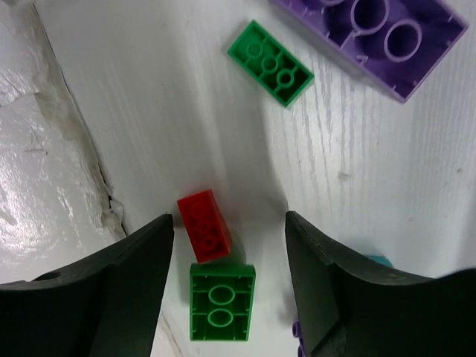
Straight-line distance, gripper fingertips to the purple lego at pixel 396,40? (in metres) Format: JSON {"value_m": 0.103}
How big is the sideways gap from the hand to the green lego at pixel 222,288, and which way? (in metres) Format: JSON Count right as positive. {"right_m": -0.004}
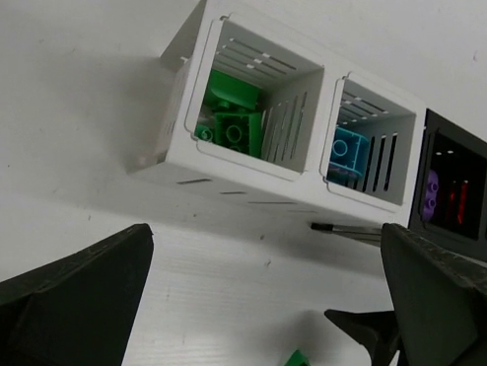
Straight-line distance, gripper fingertips to the white container at pixel 306,81? (in metres) Format: JSON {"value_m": 0.158}
How big is the sideways gap from the hand to the black container at pixel 485,219, and which way? (in metres) Format: JSON Use signs: + is right. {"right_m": 0.190}
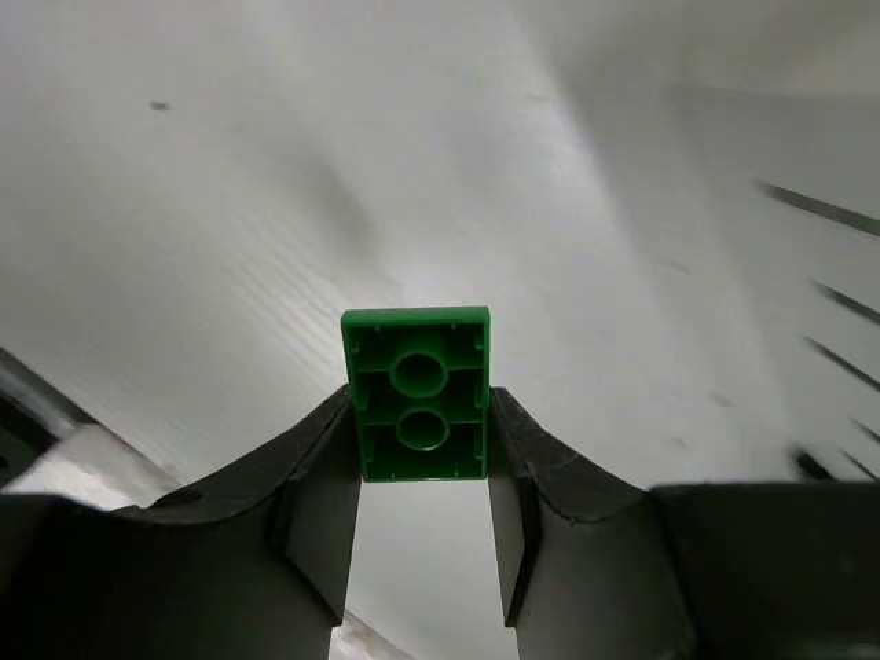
Straight-line distance, gripper fingertips to the green brick? (in metres) Format: JSON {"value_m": 0.021}
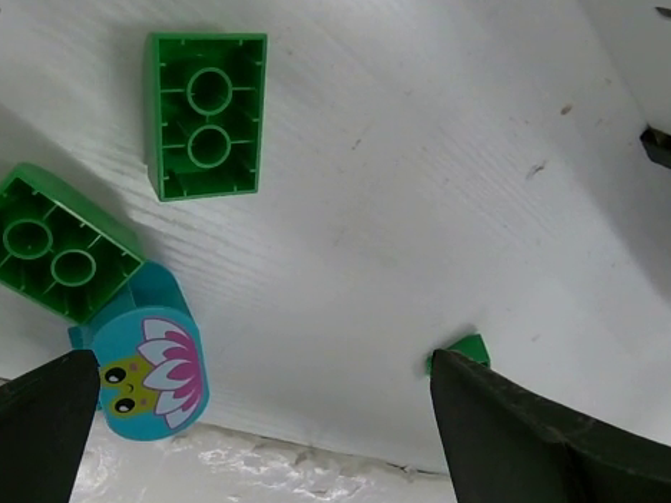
Straight-line distance, gripper fingertips to the teal rounded lego? (in metres) Format: JSON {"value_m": 0.053}
